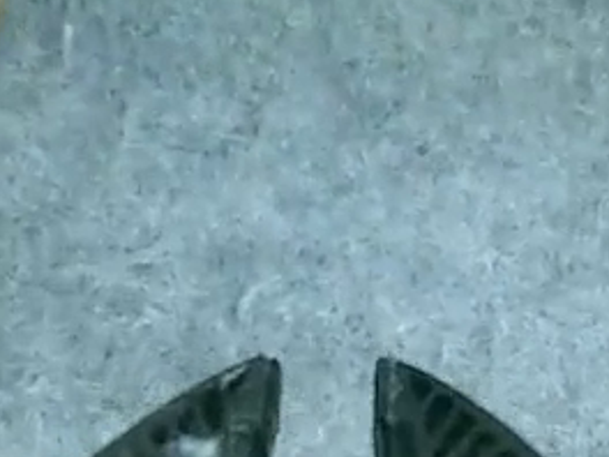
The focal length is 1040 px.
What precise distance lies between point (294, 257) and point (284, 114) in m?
0.03

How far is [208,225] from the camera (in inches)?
8.74

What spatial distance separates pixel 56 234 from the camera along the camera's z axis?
0.22m

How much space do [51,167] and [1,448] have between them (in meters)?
0.06

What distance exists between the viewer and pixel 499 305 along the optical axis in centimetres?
23.3

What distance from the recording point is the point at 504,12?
237mm

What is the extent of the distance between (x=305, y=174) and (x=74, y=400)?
0.07 meters

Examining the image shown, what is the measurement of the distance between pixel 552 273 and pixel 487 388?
0.03 m

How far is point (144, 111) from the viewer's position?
22.0cm

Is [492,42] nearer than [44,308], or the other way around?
[44,308]

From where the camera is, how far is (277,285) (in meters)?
0.22

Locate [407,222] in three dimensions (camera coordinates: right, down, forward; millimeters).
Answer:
(23, -1, 230)

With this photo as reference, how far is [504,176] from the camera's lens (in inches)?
9.25

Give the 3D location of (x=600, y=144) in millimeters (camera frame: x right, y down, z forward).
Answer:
(70, -20, 239)

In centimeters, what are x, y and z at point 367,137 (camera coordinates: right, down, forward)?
(1.4, -2.0, 22.9)

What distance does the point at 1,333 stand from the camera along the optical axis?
214 mm

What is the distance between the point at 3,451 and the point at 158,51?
8.7cm

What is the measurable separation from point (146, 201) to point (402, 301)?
2.34 inches

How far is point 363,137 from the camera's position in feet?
0.75
